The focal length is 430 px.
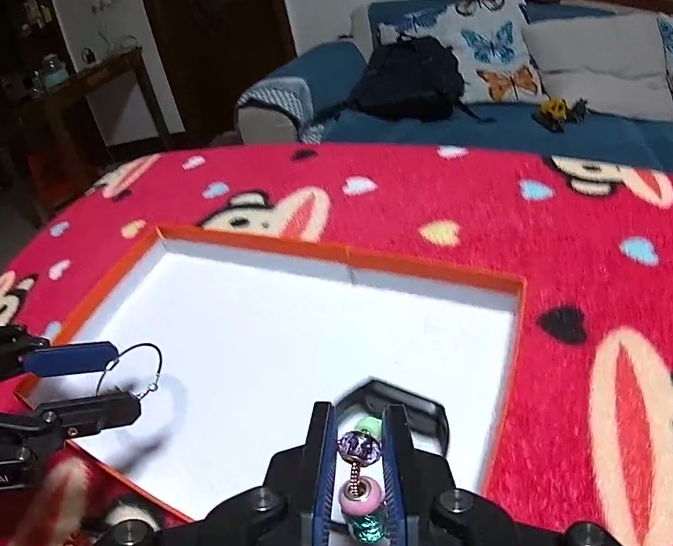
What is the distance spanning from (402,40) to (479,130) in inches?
20.39

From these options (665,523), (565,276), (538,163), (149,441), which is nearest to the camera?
(665,523)

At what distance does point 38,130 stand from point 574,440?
3088 millimetres

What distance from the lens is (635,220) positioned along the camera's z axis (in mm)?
295

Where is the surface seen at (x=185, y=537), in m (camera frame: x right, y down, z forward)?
(-0.029, 0.049, 0.067)

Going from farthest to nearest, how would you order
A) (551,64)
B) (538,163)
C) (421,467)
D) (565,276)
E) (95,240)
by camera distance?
(551,64), (95,240), (538,163), (565,276), (421,467)

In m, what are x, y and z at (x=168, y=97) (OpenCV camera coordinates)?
(-1.026, -1.086, 2.354)

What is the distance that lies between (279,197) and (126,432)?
0.26m

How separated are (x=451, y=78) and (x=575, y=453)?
1.36m

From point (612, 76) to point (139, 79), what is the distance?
2.48m

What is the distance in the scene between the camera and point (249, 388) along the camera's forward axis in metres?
0.24

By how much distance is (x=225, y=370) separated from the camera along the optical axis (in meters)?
0.26

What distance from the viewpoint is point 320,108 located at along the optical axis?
1.39 m

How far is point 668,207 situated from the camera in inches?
11.80

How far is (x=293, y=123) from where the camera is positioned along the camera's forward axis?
4.194 ft

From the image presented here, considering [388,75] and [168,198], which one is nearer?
[168,198]

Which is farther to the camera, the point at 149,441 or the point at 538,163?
the point at 538,163

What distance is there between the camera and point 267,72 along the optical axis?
221.9 centimetres

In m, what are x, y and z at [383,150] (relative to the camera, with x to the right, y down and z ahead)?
(0.050, -0.134, 0.456)

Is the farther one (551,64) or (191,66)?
(191,66)

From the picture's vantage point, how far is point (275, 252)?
1.027ft

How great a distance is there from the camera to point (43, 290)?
1.285 ft

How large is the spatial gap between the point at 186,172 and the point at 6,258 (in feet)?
8.31
